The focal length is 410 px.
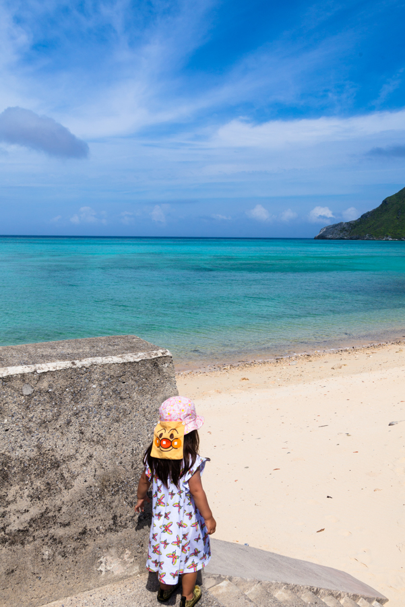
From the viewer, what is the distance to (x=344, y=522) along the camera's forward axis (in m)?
4.11

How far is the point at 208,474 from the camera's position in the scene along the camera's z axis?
5.31 m

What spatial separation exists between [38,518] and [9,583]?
1.15ft

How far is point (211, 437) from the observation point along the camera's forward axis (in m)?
6.58

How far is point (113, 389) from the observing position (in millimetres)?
2261

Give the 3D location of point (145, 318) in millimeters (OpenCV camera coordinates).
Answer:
(-2682, 742, 19050)

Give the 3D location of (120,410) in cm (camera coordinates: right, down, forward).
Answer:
(-47, 61, 229)

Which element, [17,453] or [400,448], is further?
[400,448]

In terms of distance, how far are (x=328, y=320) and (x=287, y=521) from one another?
15.5m

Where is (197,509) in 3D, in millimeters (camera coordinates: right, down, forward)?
(-32, 1231, 2375)

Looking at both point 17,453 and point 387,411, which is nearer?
point 17,453

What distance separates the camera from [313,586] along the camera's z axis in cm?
277

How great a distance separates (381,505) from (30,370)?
4044mm

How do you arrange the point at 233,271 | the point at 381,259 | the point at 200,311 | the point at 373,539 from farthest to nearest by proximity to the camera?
the point at 381,259
the point at 233,271
the point at 200,311
the point at 373,539

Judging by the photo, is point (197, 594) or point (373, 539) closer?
point (197, 594)

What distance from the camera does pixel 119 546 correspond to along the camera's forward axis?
2344 millimetres

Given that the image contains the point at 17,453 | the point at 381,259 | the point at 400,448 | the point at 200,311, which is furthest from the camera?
the point at 381,259

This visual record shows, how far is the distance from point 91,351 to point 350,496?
3.69 m

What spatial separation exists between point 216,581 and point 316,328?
50.2 feet

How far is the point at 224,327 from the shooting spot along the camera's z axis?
678 inches

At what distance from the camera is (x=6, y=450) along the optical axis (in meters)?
2.00

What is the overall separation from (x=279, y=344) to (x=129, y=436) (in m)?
12.7

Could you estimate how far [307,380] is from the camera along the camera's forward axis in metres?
10.1
